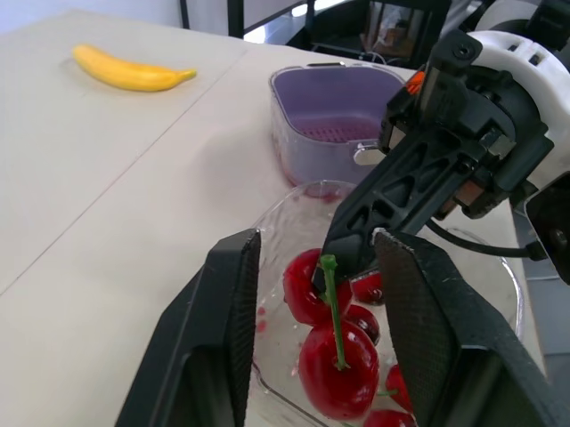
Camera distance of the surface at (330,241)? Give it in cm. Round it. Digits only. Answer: 12
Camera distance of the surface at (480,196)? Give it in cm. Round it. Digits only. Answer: 13
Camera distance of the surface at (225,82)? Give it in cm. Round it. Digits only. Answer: 51
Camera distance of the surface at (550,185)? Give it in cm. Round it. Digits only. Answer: 14
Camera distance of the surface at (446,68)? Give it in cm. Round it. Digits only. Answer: 11
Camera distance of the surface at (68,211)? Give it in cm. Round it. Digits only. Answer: 32
